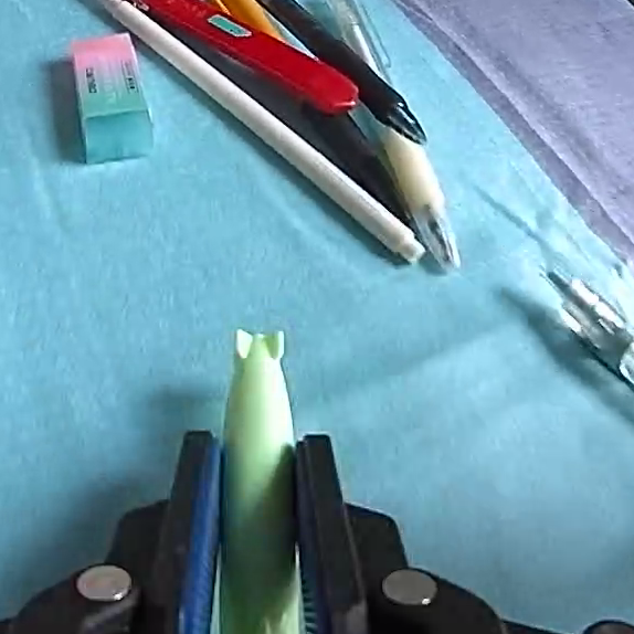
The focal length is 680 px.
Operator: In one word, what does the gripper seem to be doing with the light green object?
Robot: Grasping
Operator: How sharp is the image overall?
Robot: Slightly soft, but clear enough
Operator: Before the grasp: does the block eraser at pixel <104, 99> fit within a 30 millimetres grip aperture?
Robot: yes
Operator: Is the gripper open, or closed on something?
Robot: Closed on a green object
